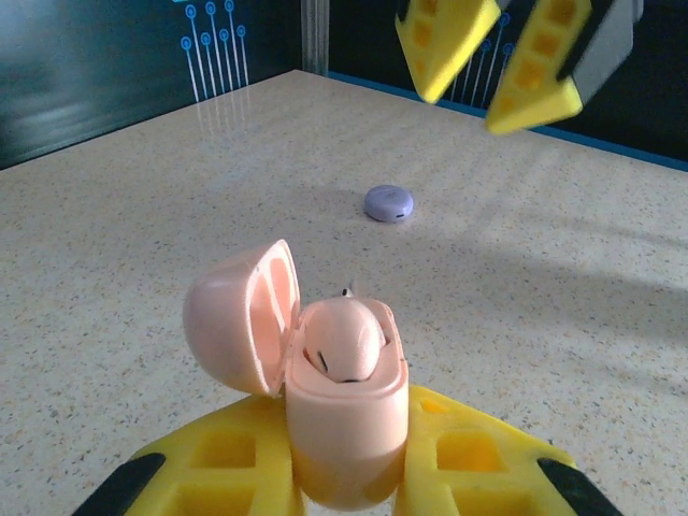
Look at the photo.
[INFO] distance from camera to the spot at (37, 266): 0.355 m
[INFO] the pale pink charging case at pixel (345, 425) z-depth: 0.059 m
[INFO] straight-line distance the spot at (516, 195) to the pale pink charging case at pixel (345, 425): 0.470 m
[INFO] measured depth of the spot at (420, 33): 0.192 m
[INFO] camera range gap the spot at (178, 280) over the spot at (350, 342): 0.283 m
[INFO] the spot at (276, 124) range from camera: 0.606 m
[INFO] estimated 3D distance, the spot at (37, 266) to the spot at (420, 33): 0.358 m
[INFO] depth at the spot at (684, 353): 0.307 m
